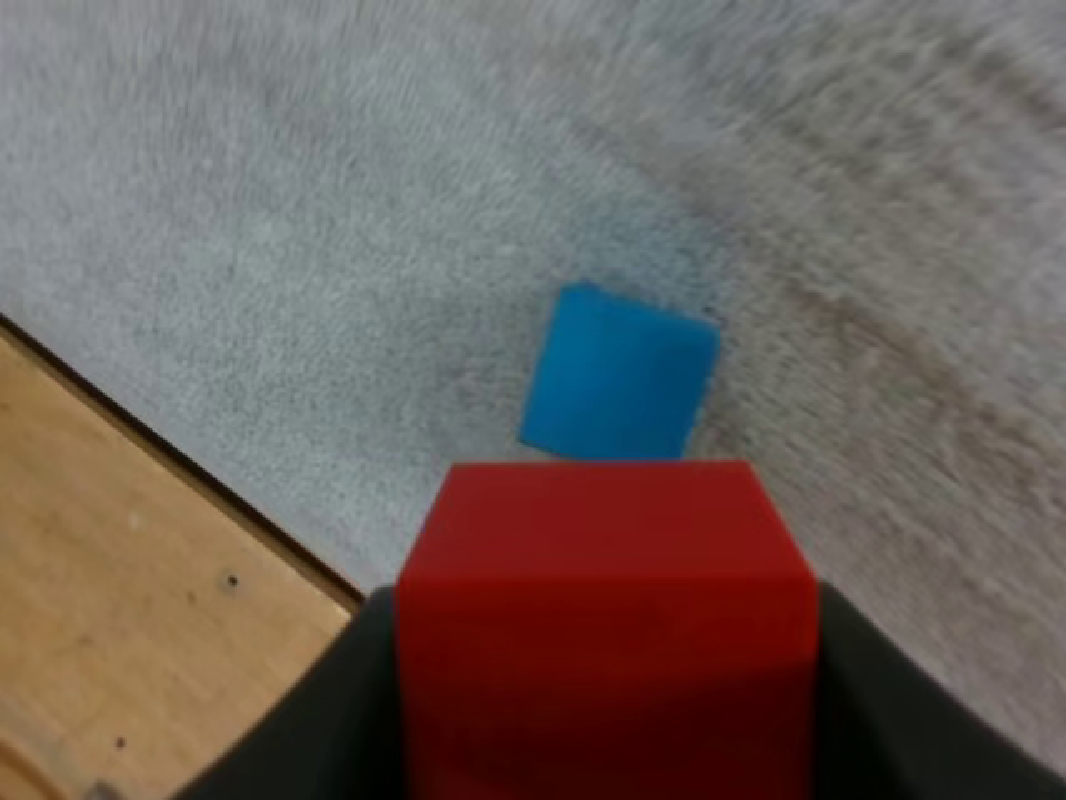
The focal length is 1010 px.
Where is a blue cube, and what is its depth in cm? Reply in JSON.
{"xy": [622, 377], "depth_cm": 25.4}
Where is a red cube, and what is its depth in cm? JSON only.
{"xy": [607, 615], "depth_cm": 10.0}
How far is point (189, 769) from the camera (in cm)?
33.7
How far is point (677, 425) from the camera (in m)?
0.25
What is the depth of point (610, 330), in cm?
25.3
